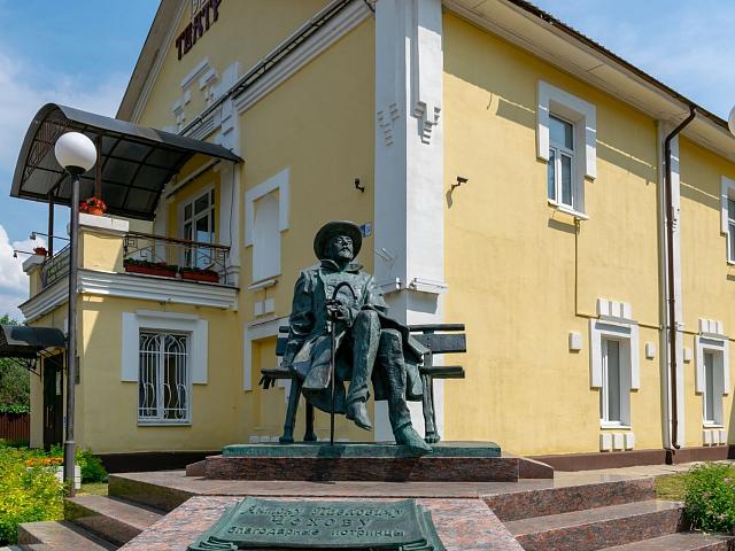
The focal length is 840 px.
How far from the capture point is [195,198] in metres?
17.7

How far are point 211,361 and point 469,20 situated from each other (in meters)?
7.21

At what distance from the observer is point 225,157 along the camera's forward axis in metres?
15.3

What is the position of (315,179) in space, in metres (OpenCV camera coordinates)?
(-0.82, -1.51, 13.27)

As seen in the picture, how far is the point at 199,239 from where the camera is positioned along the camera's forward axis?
1752cm

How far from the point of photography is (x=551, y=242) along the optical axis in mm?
13109

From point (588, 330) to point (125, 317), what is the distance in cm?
754

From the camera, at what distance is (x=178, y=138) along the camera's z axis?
15.3m

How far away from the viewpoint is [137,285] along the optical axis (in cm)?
1391

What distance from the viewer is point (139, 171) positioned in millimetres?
17469

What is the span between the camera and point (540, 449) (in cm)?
1236

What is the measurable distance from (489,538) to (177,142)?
39.8ft

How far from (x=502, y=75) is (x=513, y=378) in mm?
4531

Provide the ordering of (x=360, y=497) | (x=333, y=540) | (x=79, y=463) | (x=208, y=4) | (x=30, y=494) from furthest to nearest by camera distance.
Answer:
(x=208, y=4) > (x=79, y=463) > (x=30, y=494) > (x=360, y=497) > (x=333, y=540)

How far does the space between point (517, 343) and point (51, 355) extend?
360 inches

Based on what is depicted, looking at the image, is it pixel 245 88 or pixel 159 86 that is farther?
pixel 159 86

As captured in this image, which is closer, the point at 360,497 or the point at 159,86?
the point at 360,497

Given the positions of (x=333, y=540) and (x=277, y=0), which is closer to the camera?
(x=333, y=540)

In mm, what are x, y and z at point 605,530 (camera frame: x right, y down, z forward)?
(1553, 1666, 5477)

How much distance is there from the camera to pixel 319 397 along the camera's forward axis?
6504 mm

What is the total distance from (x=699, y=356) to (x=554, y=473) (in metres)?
10.6

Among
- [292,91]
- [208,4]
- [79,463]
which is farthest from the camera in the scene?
[208,4]

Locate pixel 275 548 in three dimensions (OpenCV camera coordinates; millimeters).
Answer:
(-460, 1358, 4184)
